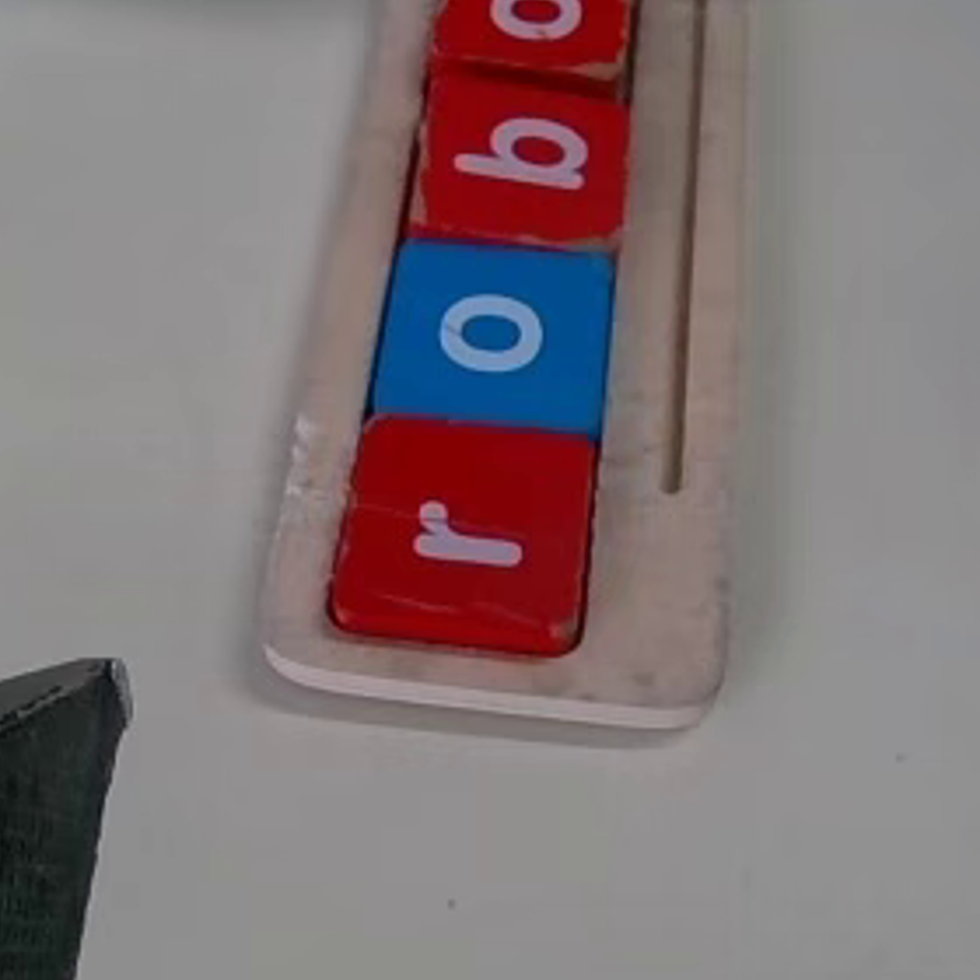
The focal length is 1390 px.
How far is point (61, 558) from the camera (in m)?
0.179
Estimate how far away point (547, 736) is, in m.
0.172
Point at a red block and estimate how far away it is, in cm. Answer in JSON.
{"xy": [470, 516], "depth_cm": 17.9}
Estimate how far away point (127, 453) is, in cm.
18.6
